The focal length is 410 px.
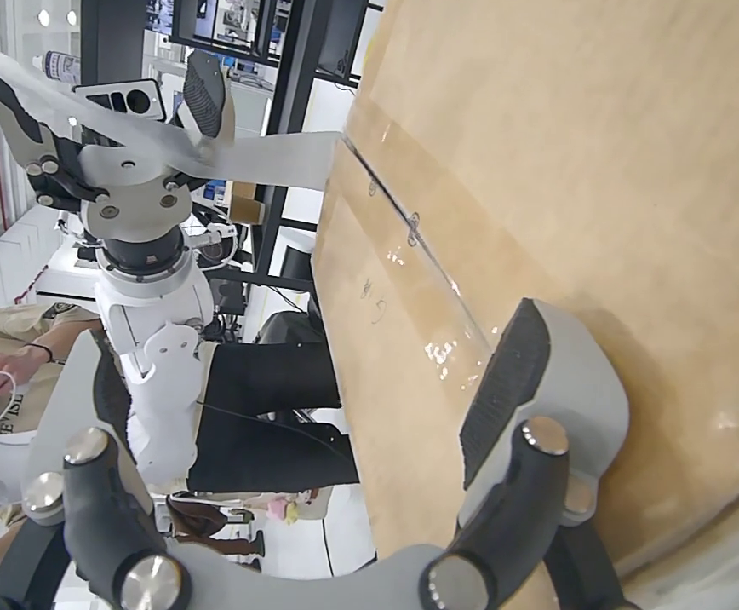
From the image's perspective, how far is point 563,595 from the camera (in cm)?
7.7

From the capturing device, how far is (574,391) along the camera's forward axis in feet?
0.27

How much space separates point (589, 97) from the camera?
10.6 cm

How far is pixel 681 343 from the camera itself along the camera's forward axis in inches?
3.26

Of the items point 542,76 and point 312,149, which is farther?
point 312,149

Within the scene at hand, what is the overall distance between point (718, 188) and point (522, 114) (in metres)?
0.06

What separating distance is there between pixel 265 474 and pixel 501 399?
2.714 ft

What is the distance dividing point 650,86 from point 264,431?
835 mm

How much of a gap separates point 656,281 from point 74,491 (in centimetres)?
11.7

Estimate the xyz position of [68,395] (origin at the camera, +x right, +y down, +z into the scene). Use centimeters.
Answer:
(-6.7, 2.1, 8.6)

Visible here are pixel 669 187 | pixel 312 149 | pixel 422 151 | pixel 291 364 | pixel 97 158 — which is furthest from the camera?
pixel 291 364

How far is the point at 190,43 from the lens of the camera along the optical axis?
1276mm

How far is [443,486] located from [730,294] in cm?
10.9

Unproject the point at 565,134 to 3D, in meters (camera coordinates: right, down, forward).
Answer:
(0.053, -0.045, 0.113)

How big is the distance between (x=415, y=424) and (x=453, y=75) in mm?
143

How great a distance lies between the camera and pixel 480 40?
15.0 cm

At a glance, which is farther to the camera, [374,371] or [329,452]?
[329,452]

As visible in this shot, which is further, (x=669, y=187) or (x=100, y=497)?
(x=669, y=187)

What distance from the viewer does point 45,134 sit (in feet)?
0.67

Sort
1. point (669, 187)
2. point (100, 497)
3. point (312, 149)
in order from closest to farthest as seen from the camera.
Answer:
point (100, 497) < point (669, 187) < point (312, 149)

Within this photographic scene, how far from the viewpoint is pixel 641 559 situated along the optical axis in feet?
0.29

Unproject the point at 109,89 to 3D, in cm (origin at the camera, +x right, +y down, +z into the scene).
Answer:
(-20.0, -16.4, 28.6)

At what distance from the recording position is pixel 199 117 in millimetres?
234
